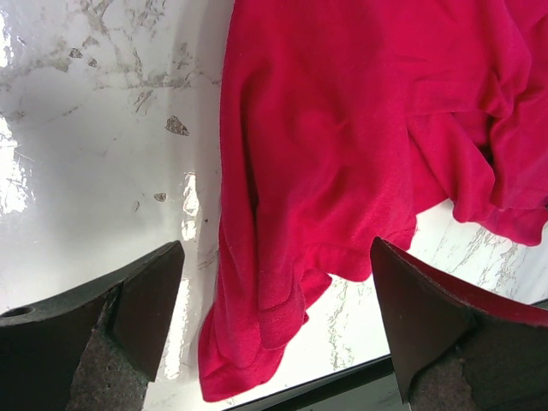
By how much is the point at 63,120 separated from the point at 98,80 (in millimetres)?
20

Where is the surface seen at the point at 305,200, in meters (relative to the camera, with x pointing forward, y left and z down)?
(0.164, -0.013, -0.003)

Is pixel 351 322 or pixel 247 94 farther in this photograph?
pixel 351 322

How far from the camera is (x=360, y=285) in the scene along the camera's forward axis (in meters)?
0.27

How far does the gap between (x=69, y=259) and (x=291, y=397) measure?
0.778 ft

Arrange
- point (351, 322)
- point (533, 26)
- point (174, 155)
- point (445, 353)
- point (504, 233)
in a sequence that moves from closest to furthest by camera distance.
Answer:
point (445, 353)
point (174, 155)
point (533, 26)
point (351, 322)
point (504, 233)

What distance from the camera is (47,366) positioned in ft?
0.21

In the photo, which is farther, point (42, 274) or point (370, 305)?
point (370, 305)

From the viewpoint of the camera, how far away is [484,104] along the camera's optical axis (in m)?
0.22

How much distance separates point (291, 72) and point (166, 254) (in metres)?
0.09

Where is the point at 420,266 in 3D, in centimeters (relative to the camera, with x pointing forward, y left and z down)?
(10.9, -4.6, 1.9)

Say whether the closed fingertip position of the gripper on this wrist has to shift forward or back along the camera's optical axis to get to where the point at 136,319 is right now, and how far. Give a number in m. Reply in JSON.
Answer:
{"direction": "back", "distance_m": 0.049}

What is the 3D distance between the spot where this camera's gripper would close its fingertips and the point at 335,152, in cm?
5.5

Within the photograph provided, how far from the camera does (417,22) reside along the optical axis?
0.17m

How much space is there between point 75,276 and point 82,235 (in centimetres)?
2.3

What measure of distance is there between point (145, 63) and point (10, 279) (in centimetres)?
10.7

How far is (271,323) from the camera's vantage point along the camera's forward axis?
16.3cm

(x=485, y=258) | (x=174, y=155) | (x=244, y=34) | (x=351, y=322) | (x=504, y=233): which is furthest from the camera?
(x=485, y=258)

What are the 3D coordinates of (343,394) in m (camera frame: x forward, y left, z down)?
(0.342, -0.067, 0.193)

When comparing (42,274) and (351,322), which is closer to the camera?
(42,274)

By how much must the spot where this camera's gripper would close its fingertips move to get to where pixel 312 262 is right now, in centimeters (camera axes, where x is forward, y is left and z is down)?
(6.3, -2.3, 1.6)

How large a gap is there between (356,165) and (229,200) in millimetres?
66

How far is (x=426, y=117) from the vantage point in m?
0.20

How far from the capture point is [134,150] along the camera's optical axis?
141 mm

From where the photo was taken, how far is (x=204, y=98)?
0.14 meters

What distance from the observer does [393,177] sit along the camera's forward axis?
6.89 inches

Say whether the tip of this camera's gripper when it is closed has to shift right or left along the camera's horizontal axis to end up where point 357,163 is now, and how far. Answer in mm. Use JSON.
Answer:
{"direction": "right", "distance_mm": 41}
